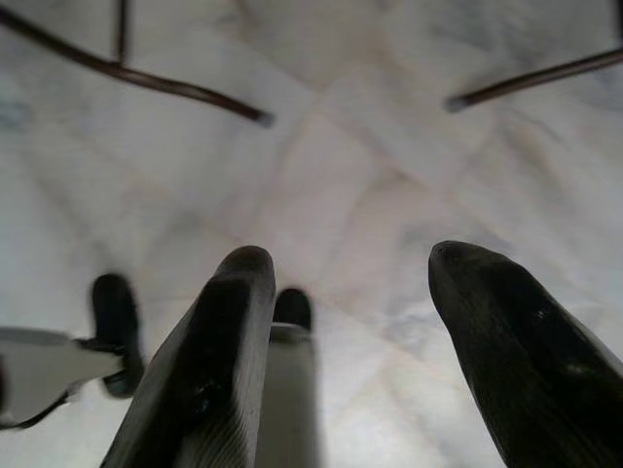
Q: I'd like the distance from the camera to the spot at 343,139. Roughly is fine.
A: 68 cm
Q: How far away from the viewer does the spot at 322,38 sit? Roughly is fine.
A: 76 cm
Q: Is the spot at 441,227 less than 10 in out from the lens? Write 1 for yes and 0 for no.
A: 0
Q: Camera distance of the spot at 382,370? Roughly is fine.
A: 65 cm
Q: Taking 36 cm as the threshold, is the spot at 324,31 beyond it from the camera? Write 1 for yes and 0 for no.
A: 1
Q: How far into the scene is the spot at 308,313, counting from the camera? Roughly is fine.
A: 65 cm
